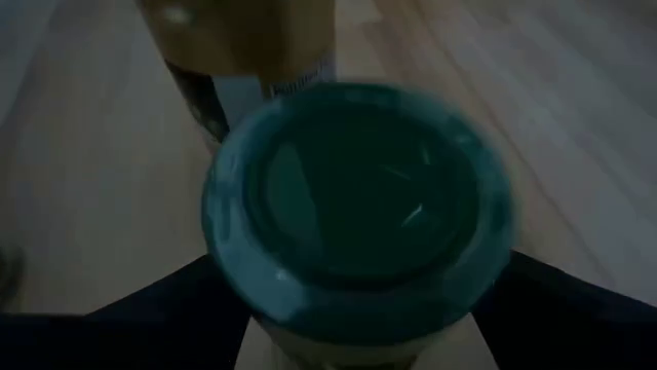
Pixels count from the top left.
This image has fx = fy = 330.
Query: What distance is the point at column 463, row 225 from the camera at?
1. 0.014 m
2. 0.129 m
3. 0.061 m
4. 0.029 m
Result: 3
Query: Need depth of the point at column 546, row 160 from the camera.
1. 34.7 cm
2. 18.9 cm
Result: 2
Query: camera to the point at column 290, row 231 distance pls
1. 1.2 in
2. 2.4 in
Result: 2
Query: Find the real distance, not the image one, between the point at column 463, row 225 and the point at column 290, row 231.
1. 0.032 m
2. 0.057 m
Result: 1
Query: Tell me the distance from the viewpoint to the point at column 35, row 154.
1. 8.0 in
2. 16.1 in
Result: 1
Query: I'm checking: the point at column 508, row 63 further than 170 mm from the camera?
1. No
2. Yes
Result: 2
